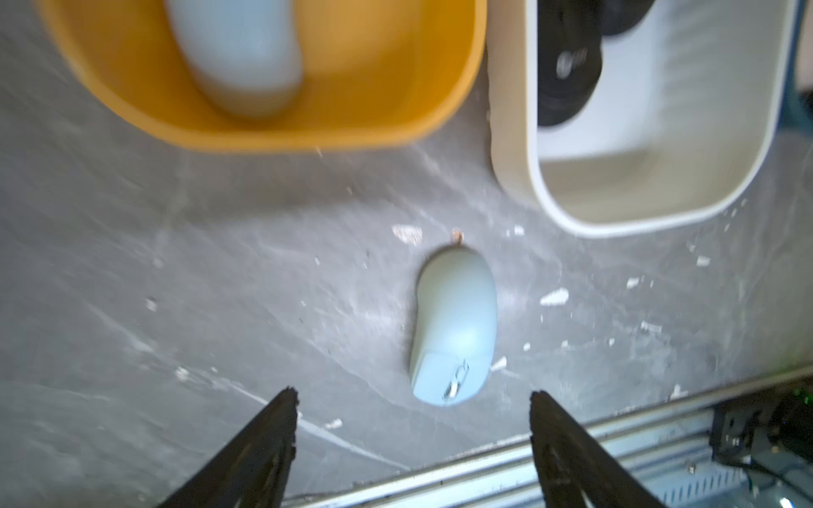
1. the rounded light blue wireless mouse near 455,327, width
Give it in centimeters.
5.6 cm wide.
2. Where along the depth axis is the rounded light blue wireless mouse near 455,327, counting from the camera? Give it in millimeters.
The camera is 183 mm from the rounded light blue wireless mouse near 455,327.
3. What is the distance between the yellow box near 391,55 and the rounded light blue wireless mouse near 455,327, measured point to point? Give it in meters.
About 0.164 m.
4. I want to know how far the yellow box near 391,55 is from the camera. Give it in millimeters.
Close to 175 mm.
